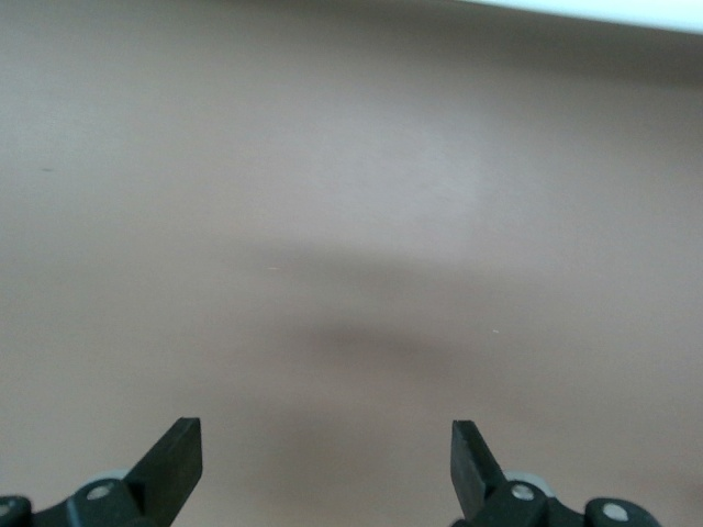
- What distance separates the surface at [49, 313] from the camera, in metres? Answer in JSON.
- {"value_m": 0.555}
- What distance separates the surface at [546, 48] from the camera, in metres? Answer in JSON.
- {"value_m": 0.451}
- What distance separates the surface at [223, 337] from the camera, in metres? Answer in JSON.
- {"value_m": 0.534}
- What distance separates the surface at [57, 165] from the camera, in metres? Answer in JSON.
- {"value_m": 0.526}
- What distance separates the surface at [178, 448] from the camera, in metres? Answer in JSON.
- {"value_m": 0.131}
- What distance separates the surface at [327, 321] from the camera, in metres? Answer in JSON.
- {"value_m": 0.518}
